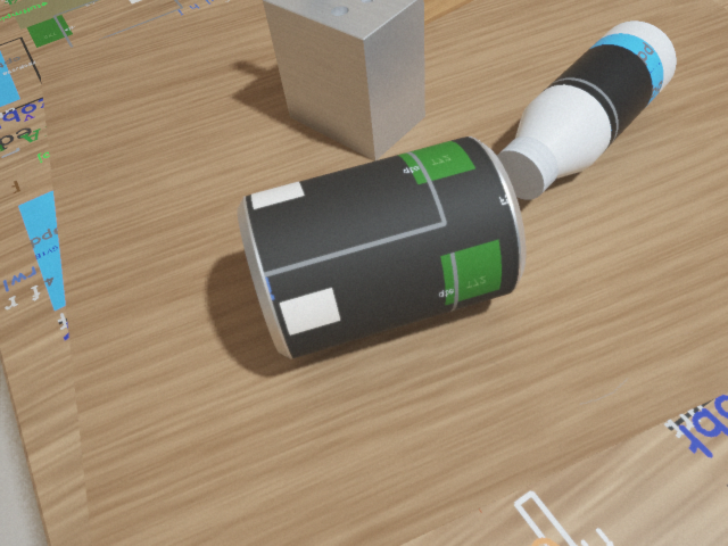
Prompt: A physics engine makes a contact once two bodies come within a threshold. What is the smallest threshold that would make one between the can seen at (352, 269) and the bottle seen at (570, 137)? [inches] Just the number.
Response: 1

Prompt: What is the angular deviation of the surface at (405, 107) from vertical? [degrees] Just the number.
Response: 0

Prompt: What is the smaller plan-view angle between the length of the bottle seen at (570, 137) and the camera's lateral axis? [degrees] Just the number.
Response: 48

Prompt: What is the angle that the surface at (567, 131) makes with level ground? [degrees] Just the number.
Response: 37

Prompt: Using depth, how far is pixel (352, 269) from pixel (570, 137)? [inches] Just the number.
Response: 6

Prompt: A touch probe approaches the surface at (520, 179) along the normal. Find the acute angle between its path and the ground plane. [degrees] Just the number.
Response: 0

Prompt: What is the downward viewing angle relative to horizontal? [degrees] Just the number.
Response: 53

